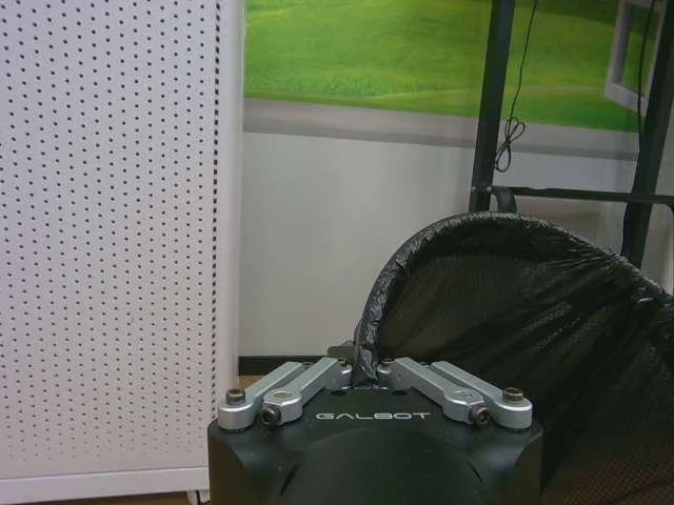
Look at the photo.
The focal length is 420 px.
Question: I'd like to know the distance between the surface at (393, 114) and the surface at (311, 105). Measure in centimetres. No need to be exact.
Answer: 23

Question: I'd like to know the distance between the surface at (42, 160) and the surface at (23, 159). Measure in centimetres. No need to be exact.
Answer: 2

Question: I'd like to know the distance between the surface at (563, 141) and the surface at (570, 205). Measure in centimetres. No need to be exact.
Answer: 20

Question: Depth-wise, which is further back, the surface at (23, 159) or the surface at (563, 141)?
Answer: surface at (563, 141)

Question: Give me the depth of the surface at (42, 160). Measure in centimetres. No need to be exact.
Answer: 56

